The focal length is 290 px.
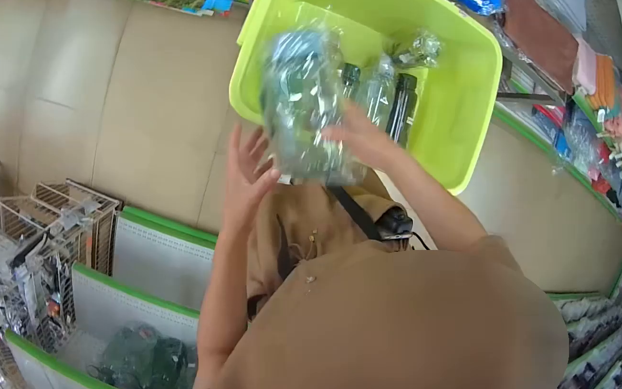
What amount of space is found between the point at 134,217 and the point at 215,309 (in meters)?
0.959

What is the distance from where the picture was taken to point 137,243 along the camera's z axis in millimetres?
1101

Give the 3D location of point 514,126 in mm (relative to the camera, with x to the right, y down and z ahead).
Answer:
(965, -272, 1098)

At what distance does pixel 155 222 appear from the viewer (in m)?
1.177

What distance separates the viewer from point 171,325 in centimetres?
83.5

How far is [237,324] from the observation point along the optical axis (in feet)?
1.246

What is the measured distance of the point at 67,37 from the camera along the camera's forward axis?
0.918 metres

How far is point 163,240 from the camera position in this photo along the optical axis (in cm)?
112.9

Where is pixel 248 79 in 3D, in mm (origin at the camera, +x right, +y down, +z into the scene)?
(-105, -198, 472)

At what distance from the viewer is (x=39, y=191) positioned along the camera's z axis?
89.0 centimetres

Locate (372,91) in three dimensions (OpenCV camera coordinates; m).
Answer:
(0.173, -0.271, 0.745)

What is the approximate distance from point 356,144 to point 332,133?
0.035 metres

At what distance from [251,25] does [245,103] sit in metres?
0.141

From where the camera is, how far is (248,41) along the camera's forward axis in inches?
17.52

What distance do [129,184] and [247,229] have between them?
107.9 centimetres

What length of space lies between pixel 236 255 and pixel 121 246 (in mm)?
1025

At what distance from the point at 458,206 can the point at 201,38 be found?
3.819 ft

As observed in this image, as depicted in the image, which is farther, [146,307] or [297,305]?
[146,307]

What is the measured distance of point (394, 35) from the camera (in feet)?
2.460
